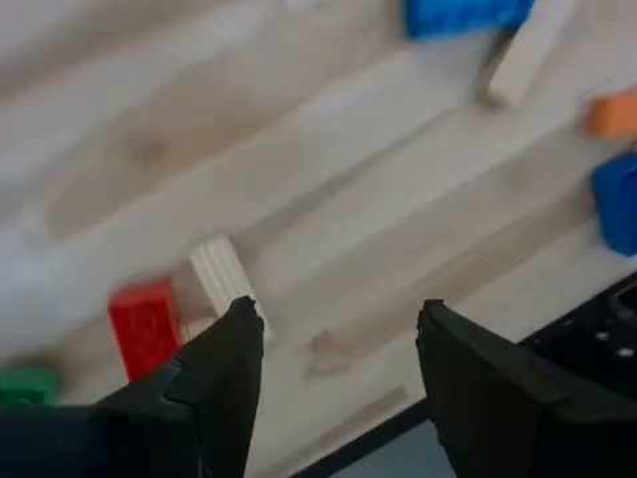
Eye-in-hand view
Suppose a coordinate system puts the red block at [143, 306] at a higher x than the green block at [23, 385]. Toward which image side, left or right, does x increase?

right

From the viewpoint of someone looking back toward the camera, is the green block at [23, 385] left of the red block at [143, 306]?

no

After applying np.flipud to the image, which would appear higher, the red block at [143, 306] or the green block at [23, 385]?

the green block

